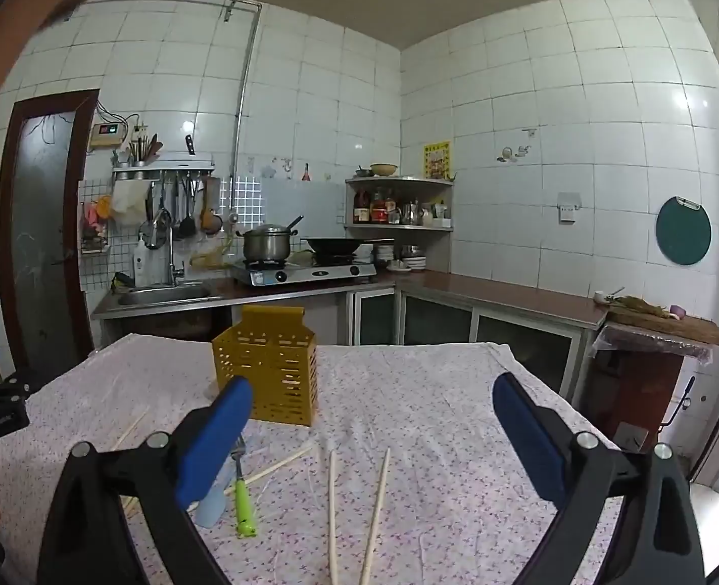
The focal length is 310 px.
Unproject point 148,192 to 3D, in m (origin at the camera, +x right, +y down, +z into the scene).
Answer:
(-1.093, -0.506, 1.273)

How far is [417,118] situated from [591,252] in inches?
67.76

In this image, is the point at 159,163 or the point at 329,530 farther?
the point at 159,163

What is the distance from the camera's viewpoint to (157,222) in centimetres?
132.7

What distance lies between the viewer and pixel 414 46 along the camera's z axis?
7.095 feet

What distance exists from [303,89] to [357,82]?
495mm

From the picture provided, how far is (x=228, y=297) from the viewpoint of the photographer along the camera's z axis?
3.986ft

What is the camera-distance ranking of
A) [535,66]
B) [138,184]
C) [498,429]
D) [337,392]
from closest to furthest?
[498,429] < [337,392] < [138,184] < [535,66]

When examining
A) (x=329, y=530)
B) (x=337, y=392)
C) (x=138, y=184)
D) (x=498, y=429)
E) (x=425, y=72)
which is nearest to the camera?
(x=329, y=530)

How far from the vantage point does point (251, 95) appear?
61.64 inches

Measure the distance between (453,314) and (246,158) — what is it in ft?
4.793

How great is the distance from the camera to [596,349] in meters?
0.940

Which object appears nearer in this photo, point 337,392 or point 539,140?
point 337,392

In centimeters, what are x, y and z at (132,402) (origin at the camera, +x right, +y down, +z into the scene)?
(-37.2, 18.1, 38.6)

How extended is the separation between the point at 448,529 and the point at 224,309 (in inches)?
47.32

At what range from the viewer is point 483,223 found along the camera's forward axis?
1873 millimetres

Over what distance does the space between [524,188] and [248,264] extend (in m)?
1.639

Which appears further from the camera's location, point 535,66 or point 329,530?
point 535,66

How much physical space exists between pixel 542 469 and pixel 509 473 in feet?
1.140

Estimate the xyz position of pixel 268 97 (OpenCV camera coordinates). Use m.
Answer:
(-0.589, -1.228, 1.638)

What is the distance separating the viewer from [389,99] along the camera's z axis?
220.9 cm

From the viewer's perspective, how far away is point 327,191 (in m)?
2.049

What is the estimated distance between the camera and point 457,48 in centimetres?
182.9
